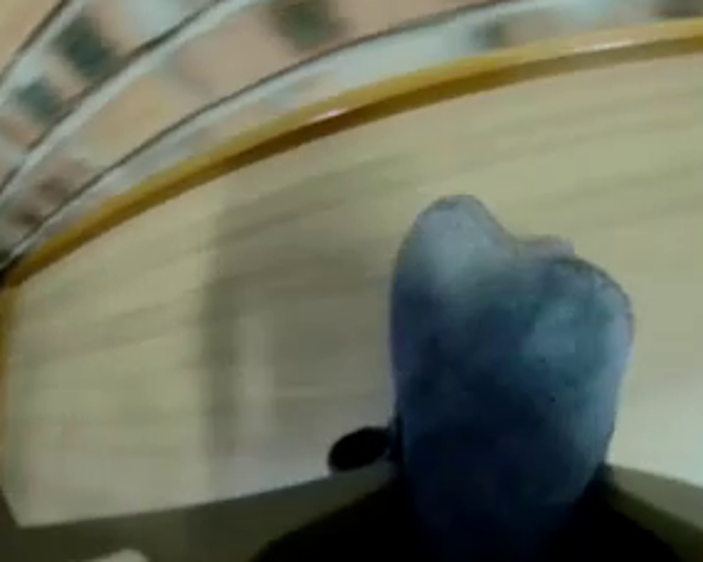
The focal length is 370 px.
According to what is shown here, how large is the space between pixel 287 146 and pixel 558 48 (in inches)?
4.69

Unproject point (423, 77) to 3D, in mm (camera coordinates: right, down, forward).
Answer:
(24, -82, 138)

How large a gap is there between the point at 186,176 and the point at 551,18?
207 millimetres

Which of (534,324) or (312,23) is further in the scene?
(312,23)

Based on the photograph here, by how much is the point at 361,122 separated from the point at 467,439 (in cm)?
12.6

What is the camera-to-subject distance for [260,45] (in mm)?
198

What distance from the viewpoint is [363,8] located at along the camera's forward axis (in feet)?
0.571

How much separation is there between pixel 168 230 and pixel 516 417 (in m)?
0.178

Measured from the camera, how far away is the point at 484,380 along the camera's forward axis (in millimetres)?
69

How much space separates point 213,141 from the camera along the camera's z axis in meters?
0.262

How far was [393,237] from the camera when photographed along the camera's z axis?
0.116m

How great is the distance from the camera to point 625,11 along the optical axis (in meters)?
0.140

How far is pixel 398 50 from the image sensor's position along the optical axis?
193mm

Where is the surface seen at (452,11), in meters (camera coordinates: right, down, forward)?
(0.042, -0.143, 0.167)

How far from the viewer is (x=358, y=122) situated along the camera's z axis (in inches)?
5.84

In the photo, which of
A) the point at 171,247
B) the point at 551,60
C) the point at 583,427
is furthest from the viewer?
the point at 171,247

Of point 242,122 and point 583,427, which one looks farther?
point 242,122

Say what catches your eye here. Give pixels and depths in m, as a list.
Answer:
- cloth (501,368): 0.067 m
